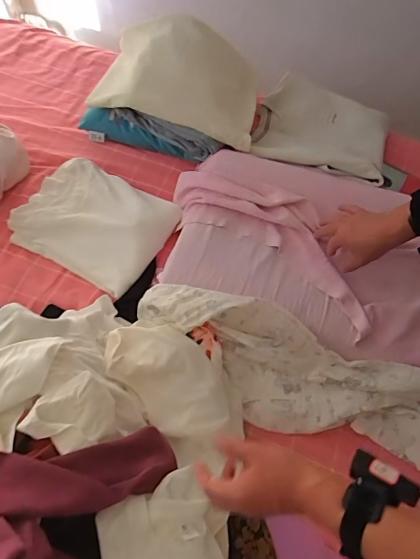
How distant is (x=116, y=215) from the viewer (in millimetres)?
859

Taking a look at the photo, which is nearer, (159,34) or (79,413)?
(79,413)

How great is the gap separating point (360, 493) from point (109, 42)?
229.4 cm

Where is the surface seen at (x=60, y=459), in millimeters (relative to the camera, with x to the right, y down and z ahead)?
(-193, 232, 493)

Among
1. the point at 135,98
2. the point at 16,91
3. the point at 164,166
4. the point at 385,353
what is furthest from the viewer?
the point at 16,91

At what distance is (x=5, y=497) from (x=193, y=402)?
303mm

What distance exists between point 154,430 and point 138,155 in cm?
70.2

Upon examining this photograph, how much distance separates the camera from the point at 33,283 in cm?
83.3

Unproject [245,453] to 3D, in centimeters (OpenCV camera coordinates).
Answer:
(4.2, 20.6, 45.2)

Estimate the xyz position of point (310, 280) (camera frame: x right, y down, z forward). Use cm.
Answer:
(19.6, 0.1, 74.3)

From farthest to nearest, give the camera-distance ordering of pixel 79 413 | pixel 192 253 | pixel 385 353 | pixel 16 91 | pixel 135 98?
pixel 16 91
pixel 135 98
pixel 192 253
pixel 385 353
pixel 79 413

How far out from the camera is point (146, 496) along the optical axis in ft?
1.748

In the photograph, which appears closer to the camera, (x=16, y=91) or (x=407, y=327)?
(x=407, y=327)

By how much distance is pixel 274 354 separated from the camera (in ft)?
2.257

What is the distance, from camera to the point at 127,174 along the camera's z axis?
3.163 feet

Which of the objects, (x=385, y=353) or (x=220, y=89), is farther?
(x=220, y=89)

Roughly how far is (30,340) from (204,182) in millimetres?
472

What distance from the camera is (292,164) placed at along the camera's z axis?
867 millimetres

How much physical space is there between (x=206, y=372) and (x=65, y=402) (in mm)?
250

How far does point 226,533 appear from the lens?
0.586 m

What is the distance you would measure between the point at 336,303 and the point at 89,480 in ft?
1.658

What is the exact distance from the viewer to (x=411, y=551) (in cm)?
34.3

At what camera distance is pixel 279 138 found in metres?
0.984
